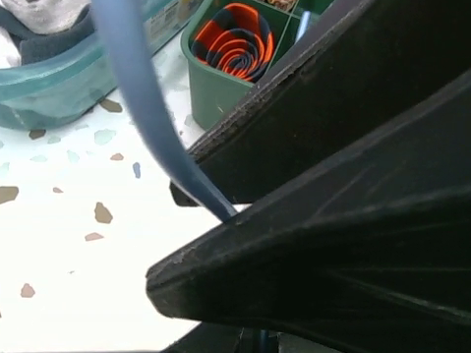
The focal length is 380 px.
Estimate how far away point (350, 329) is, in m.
0.076
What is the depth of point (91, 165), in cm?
30.7
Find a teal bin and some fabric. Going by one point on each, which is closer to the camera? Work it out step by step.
Teal bin: pixel (217, 91), depth: about 29.0 cm
Fabric: pixel (235, 42), depth: about 34.2 cm
Depths: 29.0 < 34.2
Closer: teal bin
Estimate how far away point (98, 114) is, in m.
0.329
